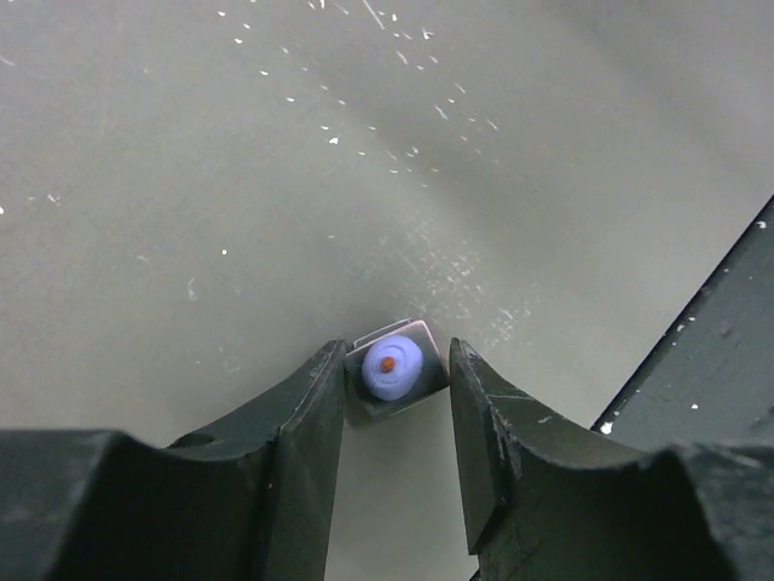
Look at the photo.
Input: What is the depth value of the small purple figurine? Round it. Reply in plain English.
Output: The camera is 5 inches from the small purple figurine.
